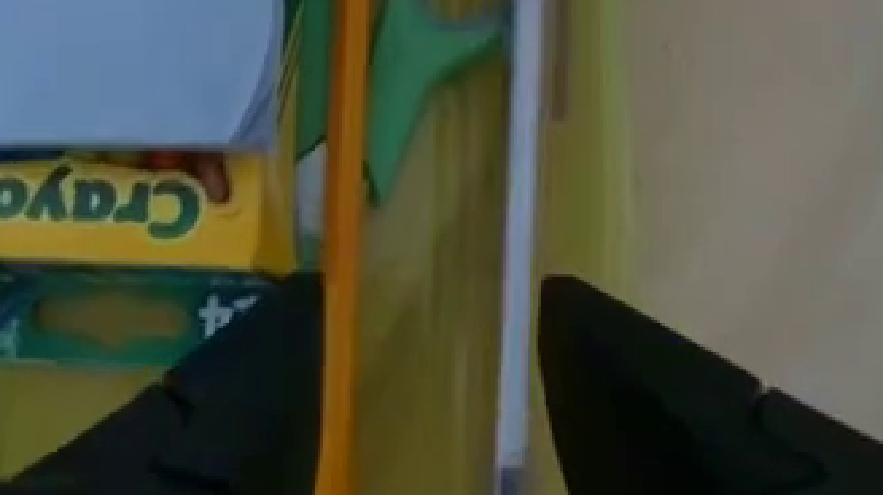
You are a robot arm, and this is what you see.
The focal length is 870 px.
Prompt: If this shot were printed on clear film and looked at from the back, would the purple pen @ (520, 189) appear on the left or right of the orange pencil @ (343, 106)?
1) left
2) right
Response: 1

Prompt: Looking from the camera, where would a wedge on the purple pen @ (520, 189) stop it from drifting sideways into the orange pencil @ (343, 106), left or right?
1) left
2) right
Response: 1

Prompt: Which side edge, left or right, would the yellow crayon box @ (71, 211) leave the frame through if it took the longest horizontal path out?
1) right
2) left
Response: 1

